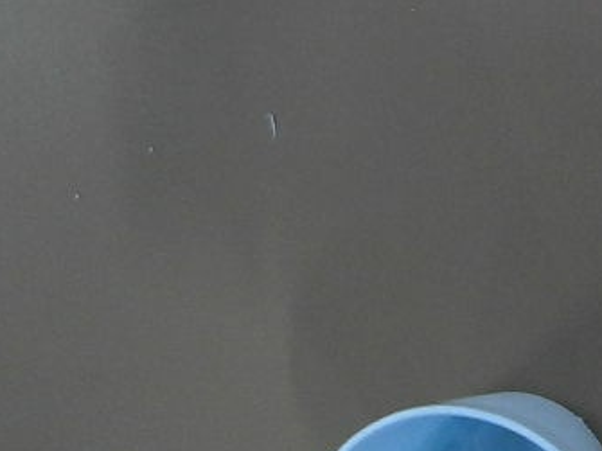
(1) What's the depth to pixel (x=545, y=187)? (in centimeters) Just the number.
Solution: 26.0
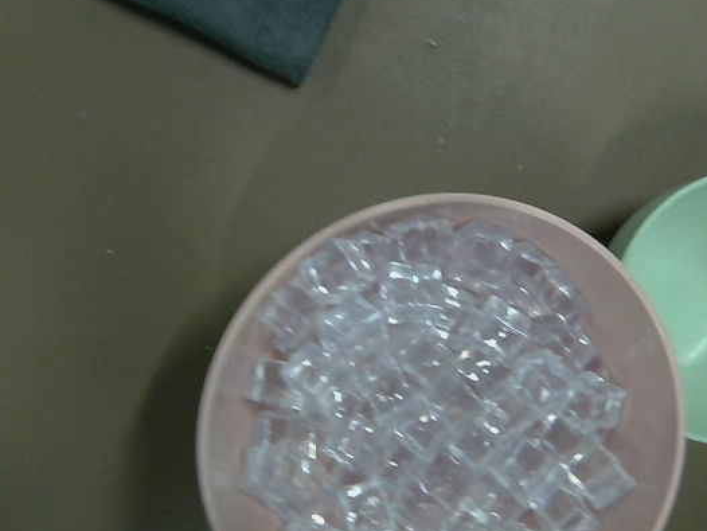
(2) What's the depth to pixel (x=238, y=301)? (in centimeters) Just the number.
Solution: 32.8
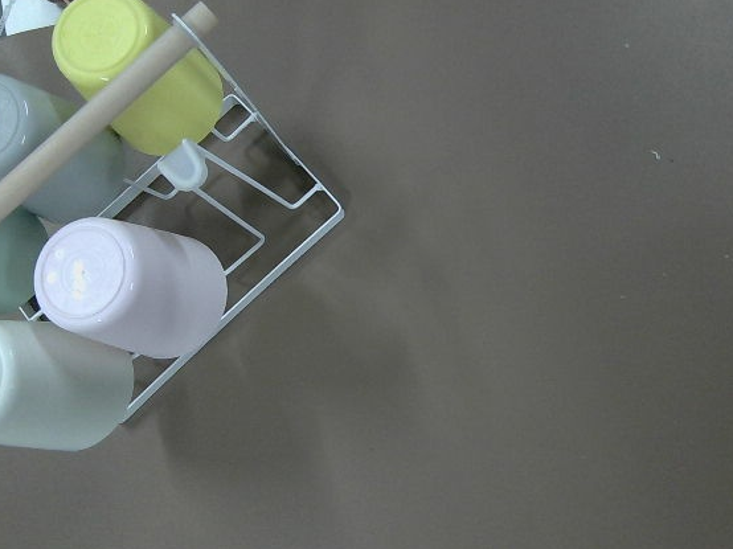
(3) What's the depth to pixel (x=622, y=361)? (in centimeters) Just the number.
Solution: 40.4
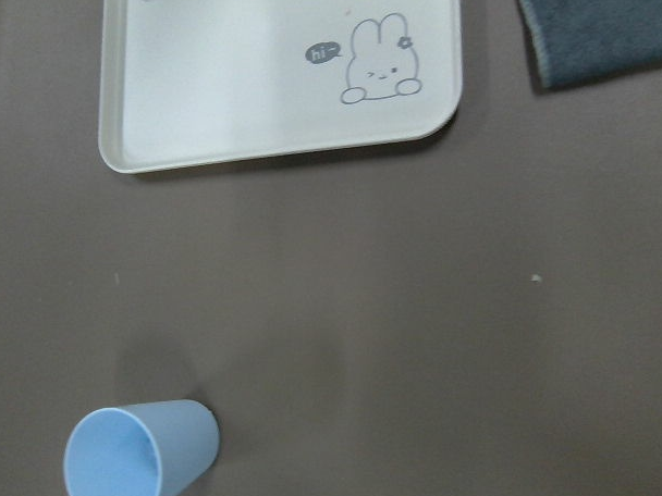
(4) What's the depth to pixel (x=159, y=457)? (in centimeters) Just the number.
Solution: 30.4
